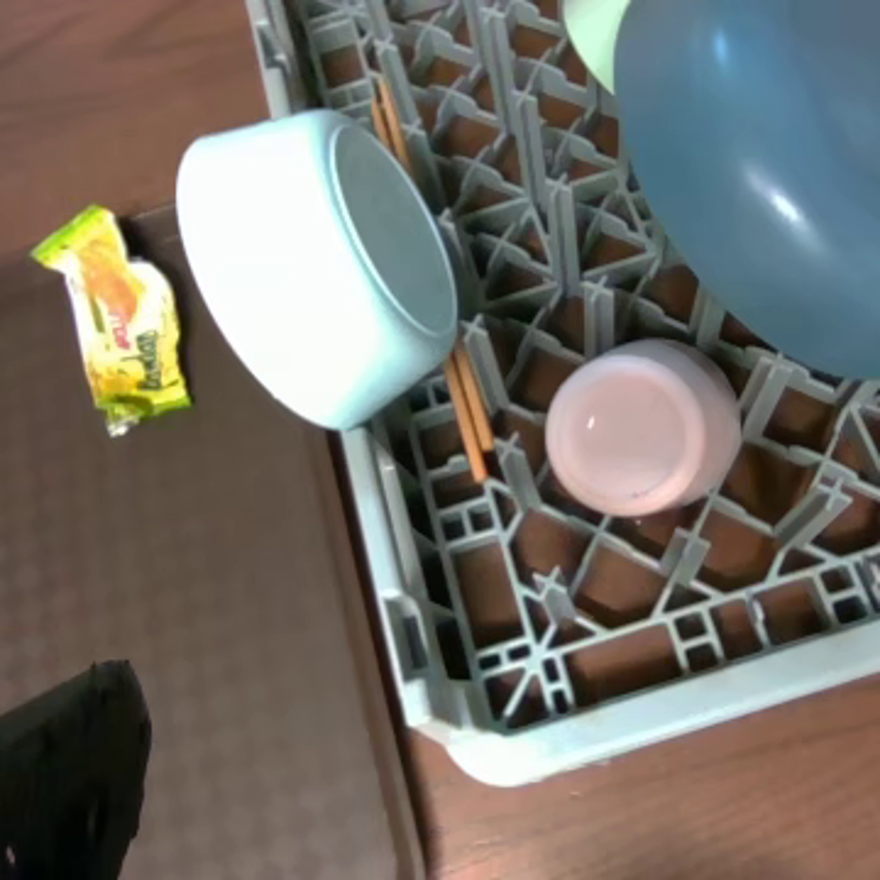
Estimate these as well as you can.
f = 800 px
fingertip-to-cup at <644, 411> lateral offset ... Right by 1.7 inches.
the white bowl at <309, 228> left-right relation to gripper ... Left.
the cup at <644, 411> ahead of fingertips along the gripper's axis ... 7.3 inches.
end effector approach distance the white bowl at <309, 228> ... 7.2 inches.
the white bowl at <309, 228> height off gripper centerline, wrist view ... Up by 1.1 inches.
